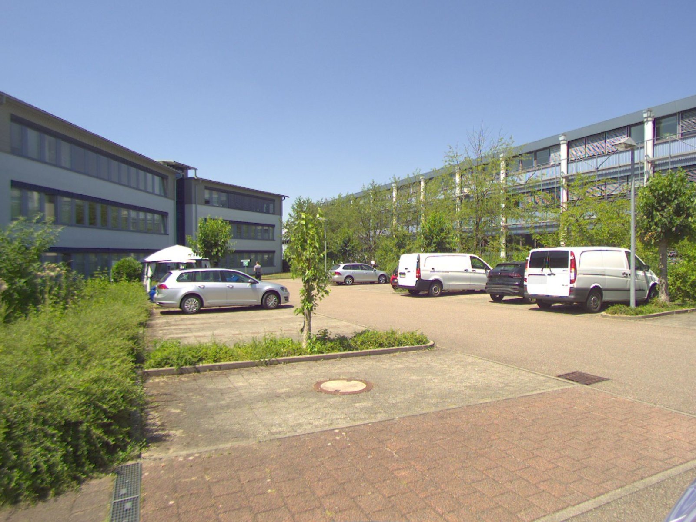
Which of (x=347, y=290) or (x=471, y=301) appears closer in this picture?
(x=471, y=301)

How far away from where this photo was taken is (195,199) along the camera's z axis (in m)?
44.0

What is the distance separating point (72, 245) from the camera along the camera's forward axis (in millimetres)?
26981

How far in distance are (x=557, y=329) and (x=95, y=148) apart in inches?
1191

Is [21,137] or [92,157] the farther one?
[92,157]

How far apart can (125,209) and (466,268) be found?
26279 mm

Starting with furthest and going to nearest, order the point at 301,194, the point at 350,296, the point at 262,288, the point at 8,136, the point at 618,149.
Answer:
the point at 301,194
the point at 618,149
the point at 8,136
the point at 350,296
the point at 262,288

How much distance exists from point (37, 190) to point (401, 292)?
2045cm

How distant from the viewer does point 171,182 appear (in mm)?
40278

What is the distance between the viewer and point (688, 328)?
8869 mm

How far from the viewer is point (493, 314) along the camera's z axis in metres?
12.1

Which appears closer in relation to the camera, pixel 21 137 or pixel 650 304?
pixel 650 304

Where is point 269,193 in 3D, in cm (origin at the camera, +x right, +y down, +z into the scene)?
(-983, -824, 5506)

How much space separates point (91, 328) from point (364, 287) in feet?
68.7

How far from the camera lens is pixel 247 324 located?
11439 mm

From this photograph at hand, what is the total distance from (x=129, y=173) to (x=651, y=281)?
111ft

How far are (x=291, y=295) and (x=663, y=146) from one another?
2339 cm

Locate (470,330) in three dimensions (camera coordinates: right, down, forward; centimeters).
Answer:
(277, 151, 960)

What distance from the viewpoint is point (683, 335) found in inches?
322

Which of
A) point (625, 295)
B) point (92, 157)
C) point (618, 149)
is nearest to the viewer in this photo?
point (625, 295)

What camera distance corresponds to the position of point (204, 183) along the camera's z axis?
1777 inches

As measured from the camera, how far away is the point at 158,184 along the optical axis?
3834cm

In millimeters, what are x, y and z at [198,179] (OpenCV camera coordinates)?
(-15044, -7913, 44467)
